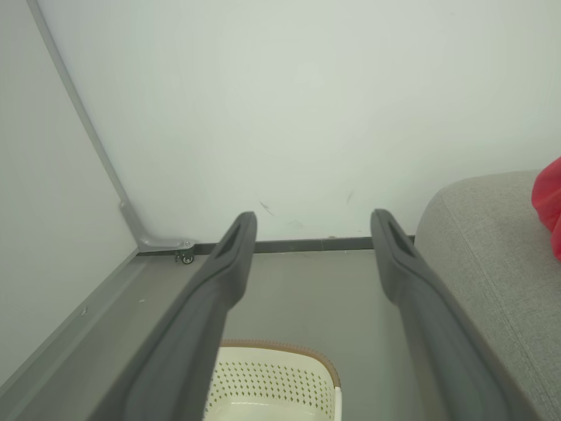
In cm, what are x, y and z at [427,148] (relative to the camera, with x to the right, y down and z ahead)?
(38.1, -16.1, 72.8)

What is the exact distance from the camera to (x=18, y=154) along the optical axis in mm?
727

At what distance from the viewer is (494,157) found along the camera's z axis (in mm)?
701

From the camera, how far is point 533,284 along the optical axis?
277 mm

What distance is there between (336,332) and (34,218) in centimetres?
81.1

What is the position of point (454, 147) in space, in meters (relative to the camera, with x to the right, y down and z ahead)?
(0.446, -0.162, 0.712)

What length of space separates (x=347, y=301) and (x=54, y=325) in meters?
0.778

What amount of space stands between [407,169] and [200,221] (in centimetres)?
69.0

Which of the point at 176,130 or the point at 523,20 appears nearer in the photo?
the point at 523,20

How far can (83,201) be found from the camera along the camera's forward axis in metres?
0.888

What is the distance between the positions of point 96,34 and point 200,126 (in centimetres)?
35.3

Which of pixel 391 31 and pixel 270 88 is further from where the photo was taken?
pixel 270 88

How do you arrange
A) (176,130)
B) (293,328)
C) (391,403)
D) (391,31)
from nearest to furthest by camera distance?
(391,403) → (391,31) → (293,328) → (176,130)

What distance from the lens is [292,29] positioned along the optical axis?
0.662 m

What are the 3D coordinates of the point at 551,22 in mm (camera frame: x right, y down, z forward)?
(555, -387, 534)

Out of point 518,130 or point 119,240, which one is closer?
point 518,130

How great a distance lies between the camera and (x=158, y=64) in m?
0.781

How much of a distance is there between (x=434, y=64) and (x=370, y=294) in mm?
584

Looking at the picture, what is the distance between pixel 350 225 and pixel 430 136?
34.2 centimetres

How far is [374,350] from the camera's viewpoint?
0.631 m

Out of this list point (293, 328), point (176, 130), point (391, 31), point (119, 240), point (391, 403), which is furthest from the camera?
point (119, 240)

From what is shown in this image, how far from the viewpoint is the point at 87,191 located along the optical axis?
2.957ft

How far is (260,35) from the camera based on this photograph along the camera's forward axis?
686 millimetres
